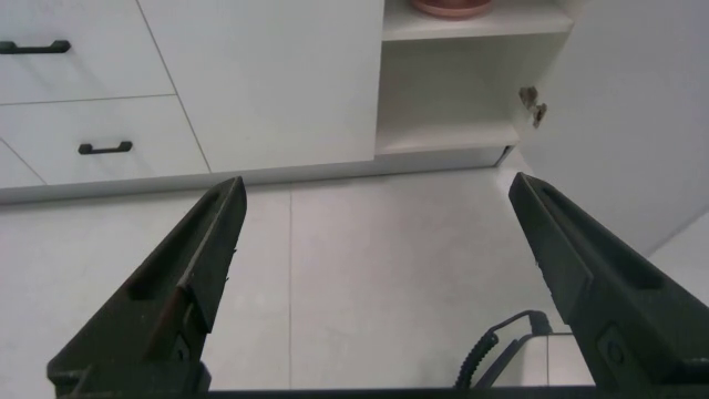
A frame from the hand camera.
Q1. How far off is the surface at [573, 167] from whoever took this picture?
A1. 713 mm

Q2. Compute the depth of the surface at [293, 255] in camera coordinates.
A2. 798 mm

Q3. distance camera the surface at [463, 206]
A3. 880 mm

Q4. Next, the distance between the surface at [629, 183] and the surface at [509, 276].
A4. 288 mm

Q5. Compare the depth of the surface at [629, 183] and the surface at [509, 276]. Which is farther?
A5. The surface at [509, 276]

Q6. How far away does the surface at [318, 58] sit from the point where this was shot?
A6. 628 mm

